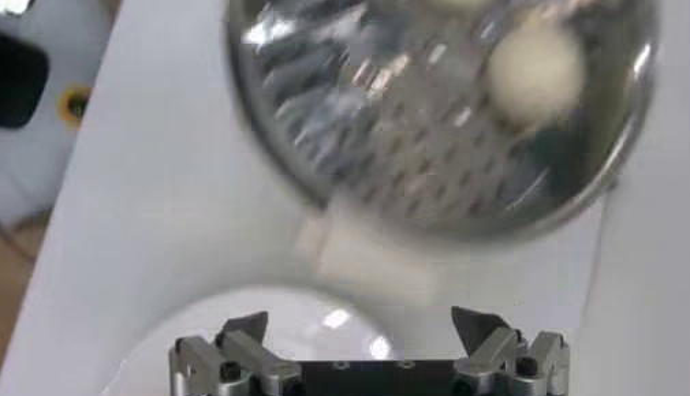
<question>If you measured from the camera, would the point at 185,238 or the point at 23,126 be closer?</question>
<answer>point at 185,238</answer>
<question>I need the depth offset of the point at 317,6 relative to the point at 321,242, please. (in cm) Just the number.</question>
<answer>6.1</answer>
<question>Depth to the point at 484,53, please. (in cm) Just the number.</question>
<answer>36.1</answer>
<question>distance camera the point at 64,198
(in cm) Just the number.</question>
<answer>41.1</answer>
